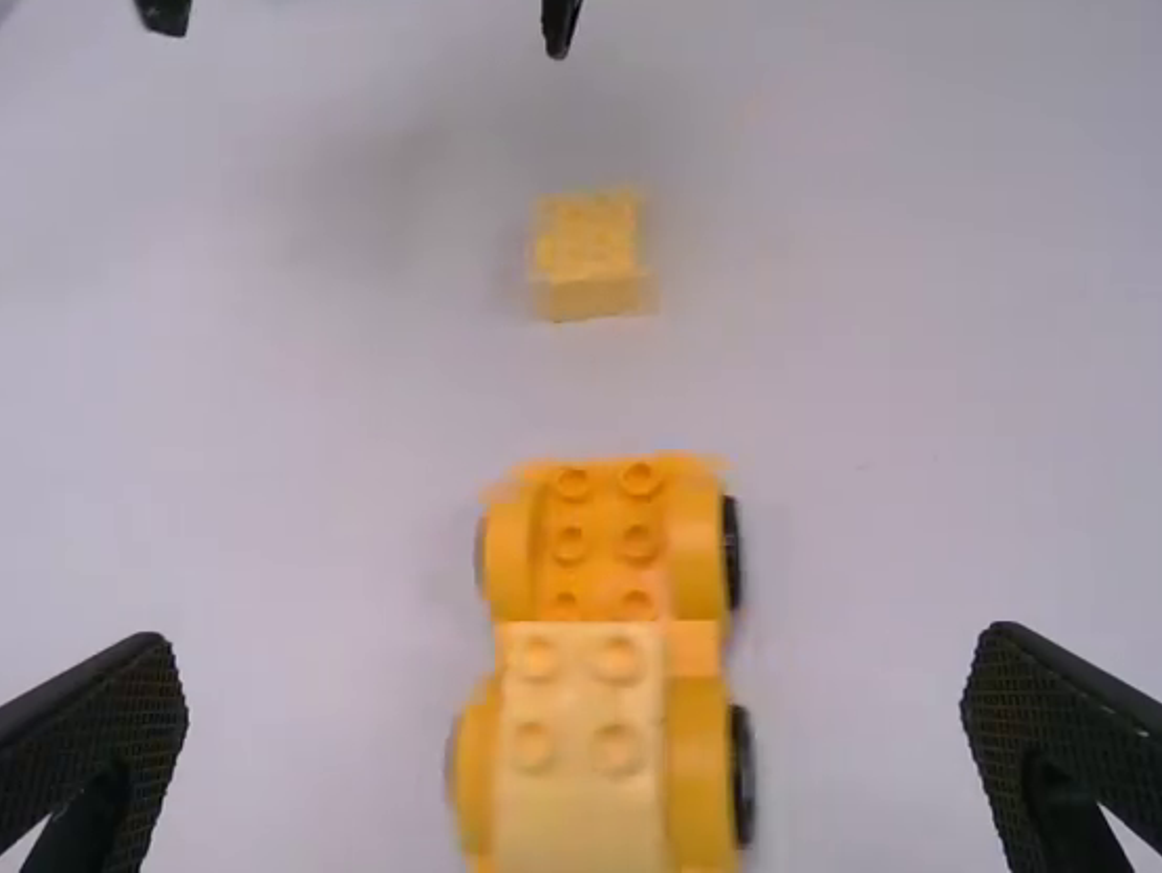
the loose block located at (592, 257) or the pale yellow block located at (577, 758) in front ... the pale yellow block
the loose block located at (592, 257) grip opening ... 1.4 in
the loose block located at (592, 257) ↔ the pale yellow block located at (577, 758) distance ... 5.7 in
